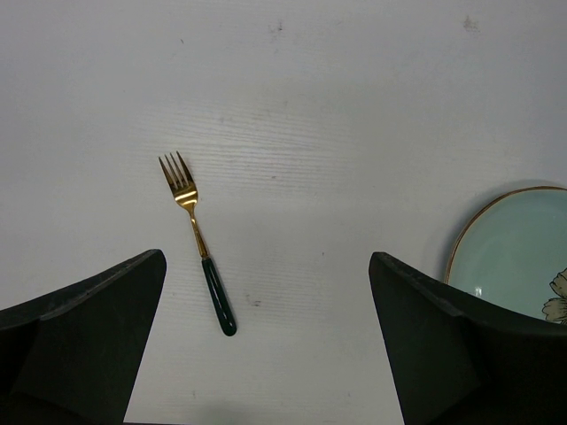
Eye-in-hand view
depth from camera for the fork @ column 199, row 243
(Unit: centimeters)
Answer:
34.7 cm
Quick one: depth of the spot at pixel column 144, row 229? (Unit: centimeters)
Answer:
34.5 cm
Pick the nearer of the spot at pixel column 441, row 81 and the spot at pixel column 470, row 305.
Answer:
the spot at pixel column 470, row 305
